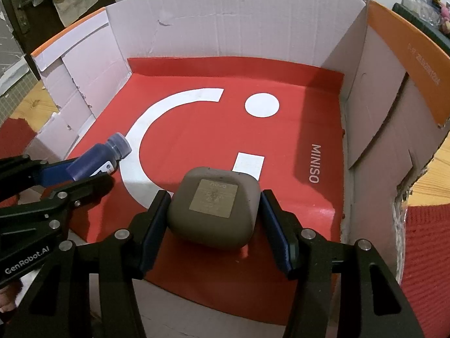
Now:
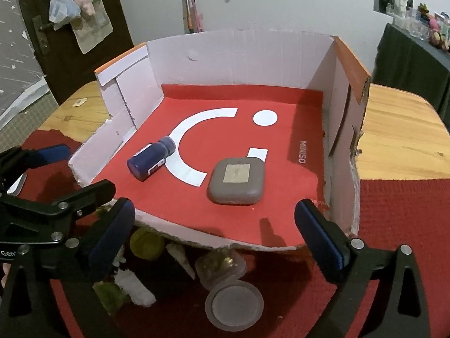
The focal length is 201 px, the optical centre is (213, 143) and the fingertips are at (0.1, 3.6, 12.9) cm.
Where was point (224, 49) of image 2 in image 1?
[205, 8]
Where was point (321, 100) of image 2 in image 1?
[340, 84]
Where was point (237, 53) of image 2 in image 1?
[223, 13]
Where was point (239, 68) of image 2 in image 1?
[228, 34]
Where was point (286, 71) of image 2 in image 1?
[294, 41]
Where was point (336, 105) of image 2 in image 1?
[364, 96]
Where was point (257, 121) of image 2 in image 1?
[250, 110]
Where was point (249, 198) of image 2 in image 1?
[230, 245]
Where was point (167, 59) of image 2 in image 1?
[133, 25]
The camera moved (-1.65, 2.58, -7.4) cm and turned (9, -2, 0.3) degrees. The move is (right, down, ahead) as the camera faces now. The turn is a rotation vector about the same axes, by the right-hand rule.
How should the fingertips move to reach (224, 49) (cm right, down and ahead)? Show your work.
Same point in image 1: (205, 8)
Lens distortion: too large to triangulate
Depth by eye ≈ 25.2 cm
Right of the camera ≈ 1.6 cm
Down from the camera ≈ -12.8 cm
From the fingertips = (right, down, depth) - fingertips = (1.6, -12.8, 25.2) - (0.1, 3.6, 12.9) = (1.5, -16.4, 12.3) cm
Between the fingers? no
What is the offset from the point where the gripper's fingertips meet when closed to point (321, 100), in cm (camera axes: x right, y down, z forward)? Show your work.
Same point in image 1: (340, 84)
Lens distortion: too large to triangulate
Depth by eye ≈ 23.7 cm
Right of the camera ≈ 14.6 cm
Down from the camera ≈ -5.8 cm
From the fingertips = (right, down, depth) - fingertips = (14.6, -5.8, 23.7) - (0.1, 3.6, 12.9) = (14.5, -9.4, 10.8) cm
Between the fingers? no
